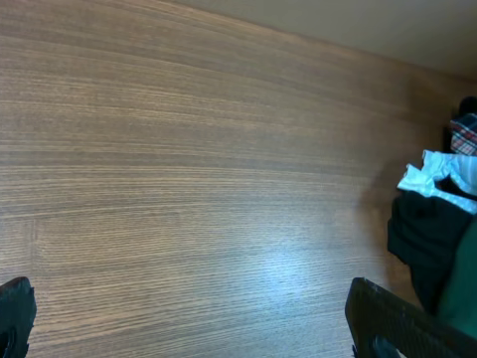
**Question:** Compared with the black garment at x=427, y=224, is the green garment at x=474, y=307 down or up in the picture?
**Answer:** down

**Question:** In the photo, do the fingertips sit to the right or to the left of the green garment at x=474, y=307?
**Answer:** left

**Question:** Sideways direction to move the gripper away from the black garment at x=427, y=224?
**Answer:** left

